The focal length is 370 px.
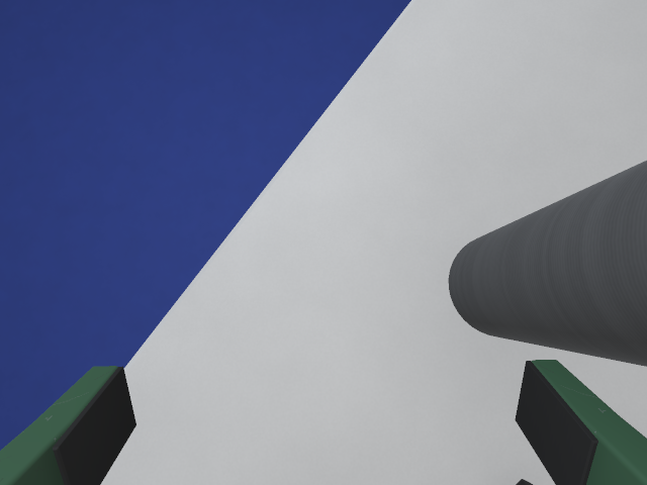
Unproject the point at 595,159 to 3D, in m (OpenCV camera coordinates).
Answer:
(0.091, -0.028, 0.125)

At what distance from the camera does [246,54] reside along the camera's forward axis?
105.8 cm

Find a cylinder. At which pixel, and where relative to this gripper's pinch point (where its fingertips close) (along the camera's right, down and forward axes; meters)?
[565,274], offset (0.038, -0.036, -0.043)

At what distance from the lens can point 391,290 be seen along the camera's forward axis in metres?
0.12

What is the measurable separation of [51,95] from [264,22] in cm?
63.7

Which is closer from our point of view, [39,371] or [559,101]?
[559,101]

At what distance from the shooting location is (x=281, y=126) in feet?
3.34

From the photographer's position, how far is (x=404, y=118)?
129mm

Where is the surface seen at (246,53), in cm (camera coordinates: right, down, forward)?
(-21.9, -53.8, 105.8)

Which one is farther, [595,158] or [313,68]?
[313,68]

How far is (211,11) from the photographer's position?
3.553ft

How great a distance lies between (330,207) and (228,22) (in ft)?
3.84

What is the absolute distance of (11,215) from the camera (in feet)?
3.27

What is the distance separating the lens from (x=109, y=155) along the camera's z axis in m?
1.02

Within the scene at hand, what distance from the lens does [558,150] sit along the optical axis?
0.12m

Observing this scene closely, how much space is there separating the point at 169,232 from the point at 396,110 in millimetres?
951

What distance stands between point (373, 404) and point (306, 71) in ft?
3.52
